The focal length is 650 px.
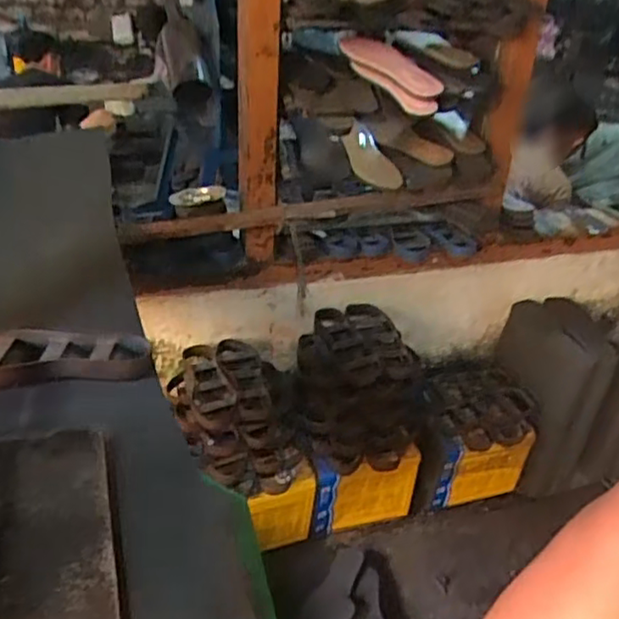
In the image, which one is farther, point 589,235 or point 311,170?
point 589,235

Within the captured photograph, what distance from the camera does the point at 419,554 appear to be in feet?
5.001

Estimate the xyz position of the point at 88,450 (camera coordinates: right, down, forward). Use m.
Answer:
(-0.198, 0.127, 0.582)

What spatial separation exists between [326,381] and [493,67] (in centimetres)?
74.9

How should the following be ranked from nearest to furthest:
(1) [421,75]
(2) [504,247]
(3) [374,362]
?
(1) [421,75] < (3) [374,362] < (2) [504,247]

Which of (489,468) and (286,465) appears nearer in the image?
(286,465)

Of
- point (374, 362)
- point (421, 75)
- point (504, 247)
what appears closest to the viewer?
point (421, 75)

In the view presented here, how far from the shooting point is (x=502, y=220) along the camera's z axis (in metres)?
1.475

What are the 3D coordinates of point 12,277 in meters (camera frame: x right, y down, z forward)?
(-0.664, -0.071, 1.448)

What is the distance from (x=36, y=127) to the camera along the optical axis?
7.162 ft

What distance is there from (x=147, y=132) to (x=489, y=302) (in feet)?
4.830

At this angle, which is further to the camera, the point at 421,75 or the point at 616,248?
the point at 616,248

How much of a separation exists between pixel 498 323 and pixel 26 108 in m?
1.527

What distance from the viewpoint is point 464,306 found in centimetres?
163.7

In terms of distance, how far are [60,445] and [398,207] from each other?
97.3 centimetres

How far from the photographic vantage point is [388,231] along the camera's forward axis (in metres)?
1.416

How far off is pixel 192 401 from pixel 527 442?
84.0cm

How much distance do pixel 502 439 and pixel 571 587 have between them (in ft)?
3.979

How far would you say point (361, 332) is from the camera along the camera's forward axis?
142.9 centimetres

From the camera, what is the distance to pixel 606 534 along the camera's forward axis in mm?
398

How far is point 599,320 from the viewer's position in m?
1.818

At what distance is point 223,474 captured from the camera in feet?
4.342

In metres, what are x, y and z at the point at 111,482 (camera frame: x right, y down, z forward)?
(-0.174, 0.153, 0.571)
